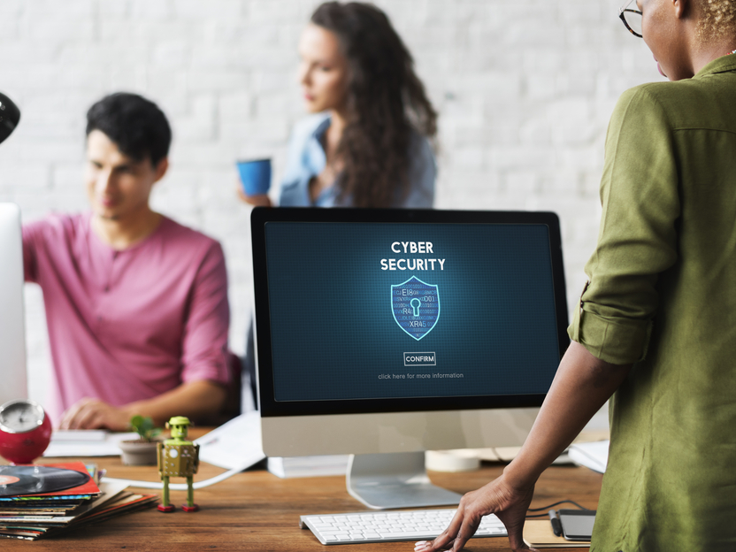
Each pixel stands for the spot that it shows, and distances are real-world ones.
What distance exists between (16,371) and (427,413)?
759mm

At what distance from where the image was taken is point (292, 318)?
1.14 meters

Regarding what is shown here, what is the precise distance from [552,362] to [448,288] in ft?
0.70

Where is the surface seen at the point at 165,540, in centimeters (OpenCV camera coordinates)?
(-25, 33, 91)

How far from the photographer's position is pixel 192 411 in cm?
219

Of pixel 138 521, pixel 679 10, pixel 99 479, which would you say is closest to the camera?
pixel 679 10

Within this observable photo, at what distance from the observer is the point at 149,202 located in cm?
260

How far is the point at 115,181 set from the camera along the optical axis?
2464mm

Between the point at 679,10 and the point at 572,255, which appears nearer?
the point at 679,10

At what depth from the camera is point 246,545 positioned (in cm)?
90

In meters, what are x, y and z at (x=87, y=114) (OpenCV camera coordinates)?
(-0.98, -0.56, 2.57)

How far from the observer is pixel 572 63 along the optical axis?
111 inches

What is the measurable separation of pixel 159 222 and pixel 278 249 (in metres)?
1.50

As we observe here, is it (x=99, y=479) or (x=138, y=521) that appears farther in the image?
(x=99, y=479)

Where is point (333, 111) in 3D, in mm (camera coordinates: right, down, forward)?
(-124, -600, 2683)

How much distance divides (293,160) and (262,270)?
1.61 meters

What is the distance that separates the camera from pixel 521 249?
126 cm

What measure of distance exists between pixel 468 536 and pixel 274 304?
459mm

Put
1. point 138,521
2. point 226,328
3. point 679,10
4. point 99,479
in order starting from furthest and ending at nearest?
point 226,328 > point 99,479 > point 138,521 > point 679,10

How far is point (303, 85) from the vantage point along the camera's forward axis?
270 centimetres

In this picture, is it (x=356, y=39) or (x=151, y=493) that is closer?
(x=151, y=493)

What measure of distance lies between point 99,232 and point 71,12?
0.82m

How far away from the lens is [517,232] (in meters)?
1.26
